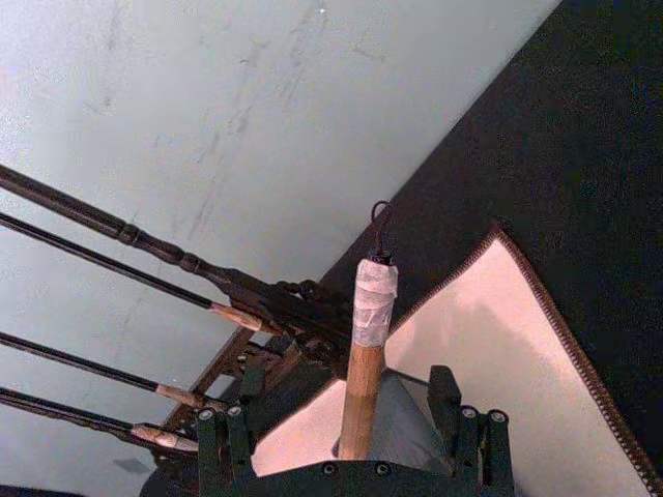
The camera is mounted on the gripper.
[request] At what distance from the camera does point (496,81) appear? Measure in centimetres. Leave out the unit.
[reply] 34.3
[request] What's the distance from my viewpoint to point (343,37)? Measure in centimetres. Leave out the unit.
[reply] 33.4
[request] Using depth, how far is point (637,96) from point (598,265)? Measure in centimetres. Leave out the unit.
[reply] 10.1
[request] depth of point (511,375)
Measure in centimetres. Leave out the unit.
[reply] 21.7
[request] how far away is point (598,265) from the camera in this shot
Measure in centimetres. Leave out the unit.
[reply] 20.3
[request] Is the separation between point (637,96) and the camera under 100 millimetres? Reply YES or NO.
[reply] NO.
